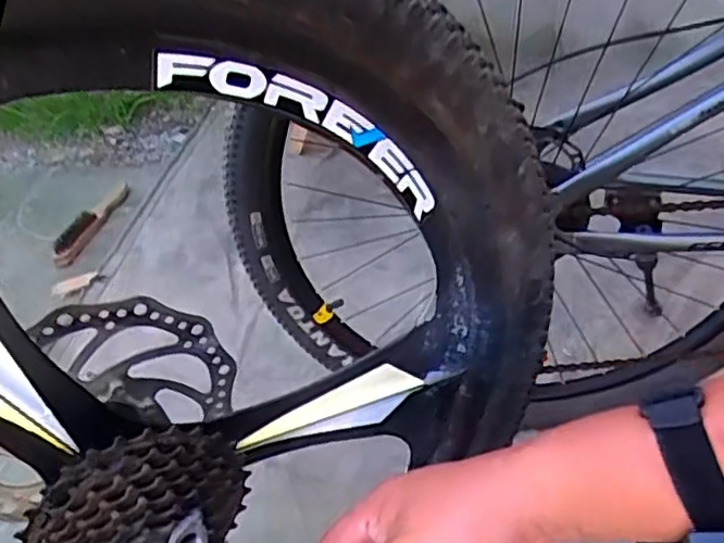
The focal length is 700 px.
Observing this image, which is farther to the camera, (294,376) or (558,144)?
(294,376)

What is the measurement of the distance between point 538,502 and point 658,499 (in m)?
0.052

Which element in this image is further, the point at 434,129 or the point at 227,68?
the point at 434,129

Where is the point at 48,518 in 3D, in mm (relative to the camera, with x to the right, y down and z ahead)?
(-136, 107, 302)

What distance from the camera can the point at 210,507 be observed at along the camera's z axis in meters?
0.325

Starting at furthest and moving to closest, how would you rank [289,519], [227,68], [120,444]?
1. [289,519]
2. [120,444]
3. [227,68]

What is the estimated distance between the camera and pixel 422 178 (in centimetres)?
35.9

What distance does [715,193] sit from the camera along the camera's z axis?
2.483ft

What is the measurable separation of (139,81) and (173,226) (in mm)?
1097

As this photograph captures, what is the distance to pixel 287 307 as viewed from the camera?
845 millimetres

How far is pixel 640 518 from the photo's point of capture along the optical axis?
0.316 meters

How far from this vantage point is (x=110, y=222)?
1388mm

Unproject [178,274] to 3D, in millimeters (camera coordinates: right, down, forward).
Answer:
(-332, 5, 1263)

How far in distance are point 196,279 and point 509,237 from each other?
3.042 feet

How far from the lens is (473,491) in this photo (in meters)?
0.321

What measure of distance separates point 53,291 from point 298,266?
0.608 metres

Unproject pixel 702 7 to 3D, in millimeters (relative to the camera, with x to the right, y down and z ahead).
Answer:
(307, -239, 629)

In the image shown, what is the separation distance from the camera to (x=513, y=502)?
318 millimetres

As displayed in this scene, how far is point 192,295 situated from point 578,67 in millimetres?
761

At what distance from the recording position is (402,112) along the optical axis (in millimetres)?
321

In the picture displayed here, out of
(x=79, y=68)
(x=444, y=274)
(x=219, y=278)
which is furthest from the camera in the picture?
(x=219, y=278)

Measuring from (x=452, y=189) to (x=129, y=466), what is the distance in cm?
20.6

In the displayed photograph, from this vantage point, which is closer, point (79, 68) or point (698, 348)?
point (79, 68)
